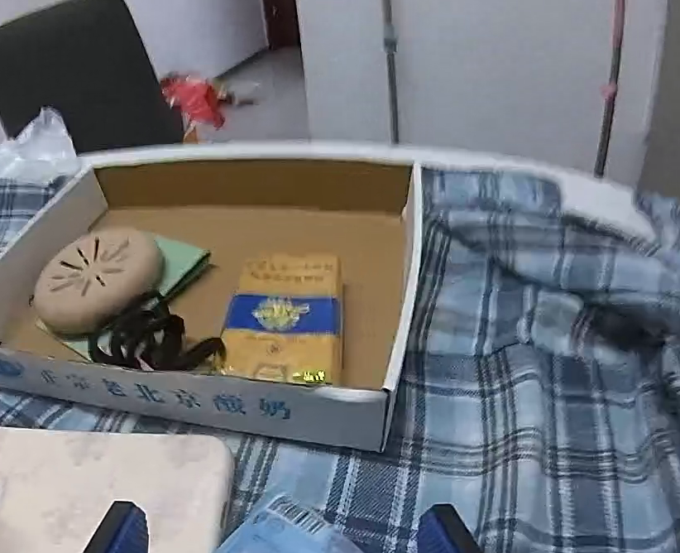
Compare the depth of point (x=502, y=114) and point (x=568, y=439); which is closer to the camera?
Answer:
Point (x=568, y=439).
Give me the depth of point (x=529, y=348). [centimeters] A rough figure will do.
Answer:
Around 23 centimetres.
If you stretched a string from point (x=155, y=231) straight to point (x=502, y=114), how long would it be (centimeters)? A rough figure will do.
Answer:
Around 116 centimetres.
Depth comparison between point (x=98, y=63) and point (x=155, y=231): which is farther?
Answer:
Point (x=98, y=63).
